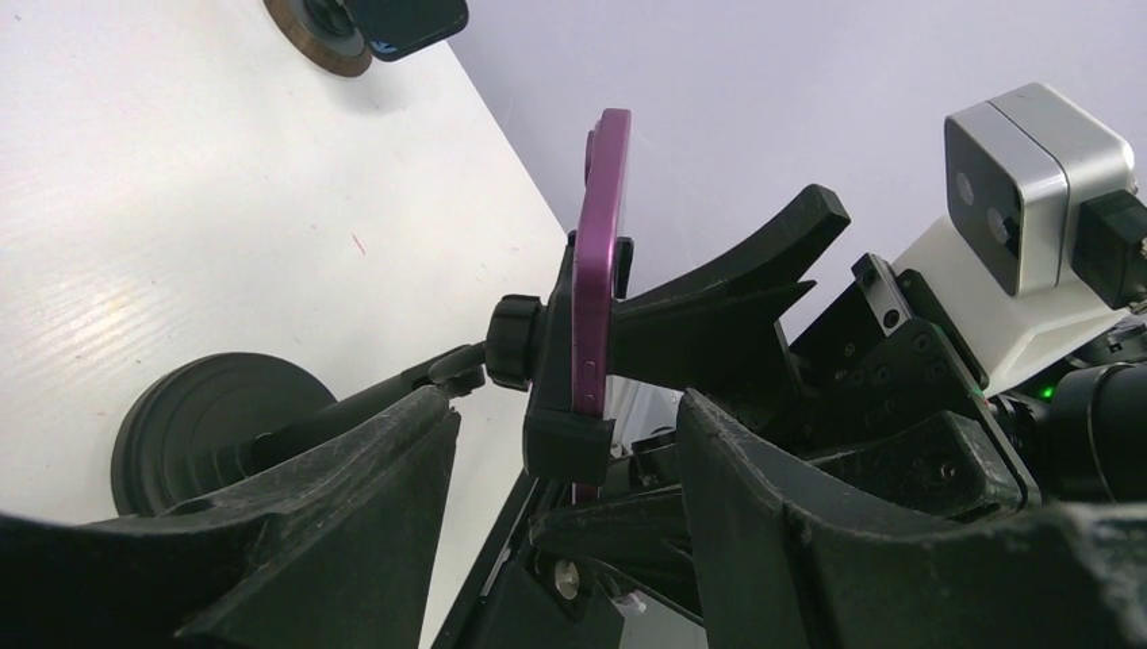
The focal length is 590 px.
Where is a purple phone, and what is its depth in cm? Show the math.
Location: (607, 142)
Edges: (581, 412), (609, 110)
Size in pixels = sqrt((609 - 581)**2 + (412 - 110)**2) = 303 px
Physical size ~ 7.6 cm
Depth = focal length * physical size / size in pixels = 590 * 7.6 / 303 = 14.8 cm
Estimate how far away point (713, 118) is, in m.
0.628
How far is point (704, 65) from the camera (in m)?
0.606
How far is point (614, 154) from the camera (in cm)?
13.3
